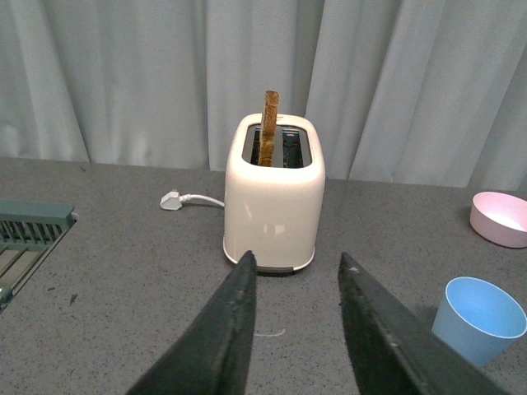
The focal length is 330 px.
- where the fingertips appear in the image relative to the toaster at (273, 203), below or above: below
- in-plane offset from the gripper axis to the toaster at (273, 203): right by 0.3 cm, down by 13.4 cm
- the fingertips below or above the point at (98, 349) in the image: above
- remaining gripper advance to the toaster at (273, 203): 26.7 cm
